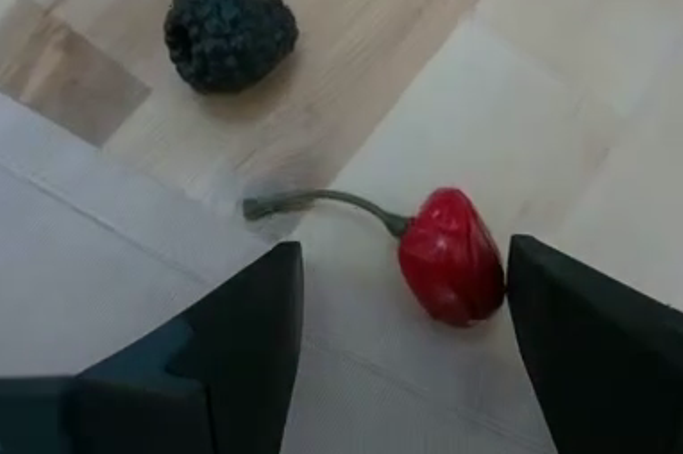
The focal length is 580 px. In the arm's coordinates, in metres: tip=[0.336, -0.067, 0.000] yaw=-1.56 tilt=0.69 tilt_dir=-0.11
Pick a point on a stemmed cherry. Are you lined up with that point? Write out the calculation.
Stemmed cherry: pixel (447, 252)
Where the gripper would land if lowered vertically: (402, 263)
Offset right in the picture ≈ 0.007 m
Offset up in the picture ≈ 0.001 m
Picture right, in the arm's axes = (cos(yaw), sin(yaw)) = (cos(-1.56), sin(-1.56)) = (0.011, -1.000)
Picture up, in the arm's axes = (-sin(yaw), cos(yaw)) = (1.000, 0.011)
Move = offset right × picture right + offset up × picture up = 0.007 × (0.011, -1.000) + 0.001 × (1.000, 0.011) = (0.001, -0.007) m
Goal = tip + move = (0.336, -0.067) + (0.001, -0.007) = (0.337, -0.074) m
Length of the move = √(0.001² + (-0.007)²) = 0.007 m
Lined up (within 0.02 m)? 0.007 < 0.02, so yes
